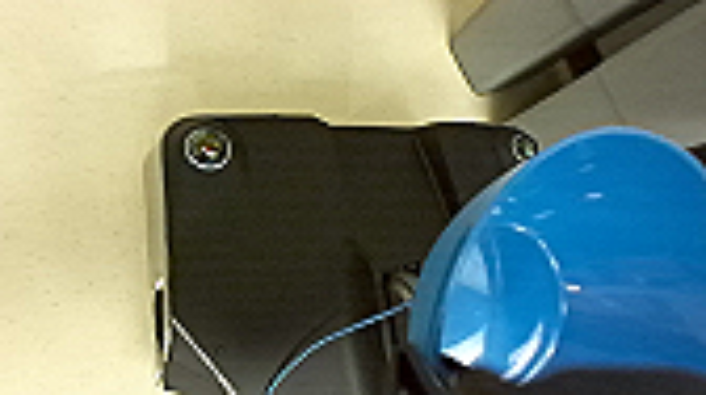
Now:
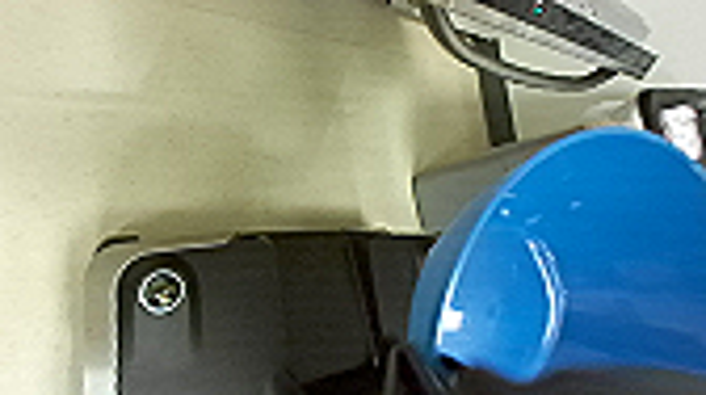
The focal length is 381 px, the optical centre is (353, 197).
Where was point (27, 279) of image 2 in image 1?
[103, 194]
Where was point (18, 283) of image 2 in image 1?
[96, 198]
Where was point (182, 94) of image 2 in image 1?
[232, 23]
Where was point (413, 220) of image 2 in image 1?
hidden
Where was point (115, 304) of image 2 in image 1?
[161, 158]
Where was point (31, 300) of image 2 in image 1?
[108, 214]
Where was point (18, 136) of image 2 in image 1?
[89, 67]
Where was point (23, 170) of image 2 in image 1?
[94, 97]
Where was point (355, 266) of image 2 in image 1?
[423, 156]
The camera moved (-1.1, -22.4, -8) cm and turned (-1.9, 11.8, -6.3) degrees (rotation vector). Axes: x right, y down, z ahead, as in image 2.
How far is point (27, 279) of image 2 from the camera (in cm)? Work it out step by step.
In image 1: (103, 194)
Lens distortion: small
Without the rotation = (103, 194) rotated by (1.9, -11.8, 6.3) degrees = (-26, 142)
Shift in y = 142 − 279 = -137 px
Pixels from centre = 142 − 197 = -55 px
Depth = (focal length × move down − pixels from centre × move ahead) ÷ shift = (381 × (-22.4) − (-55) × (-8)) ÷ (-137) = (-8534.4 − 440) ÷ (-137) = -8974.4 ÷ (-137) = 65.5 cm
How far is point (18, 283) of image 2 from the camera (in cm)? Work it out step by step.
In image 1: (96, 198)
Lens distortion: small
Without the rotation = (96, 198) rotated by (1.9, -11.8, 6.3) degrees = (-37, 146)
Shift in y = 146 − 283 = -137 px
Pixels from centre = 146 − 197 = -51 px
Depth = (focal length × move down − pixels from centre × move ahead) ÷ shift = (381 × (-22.4) − (-51) × (-8)) ÷ (-137) = (-8534.4 − 408) ÷ (-137) = -8942.4 ÷ (-137) = 65.3 cm
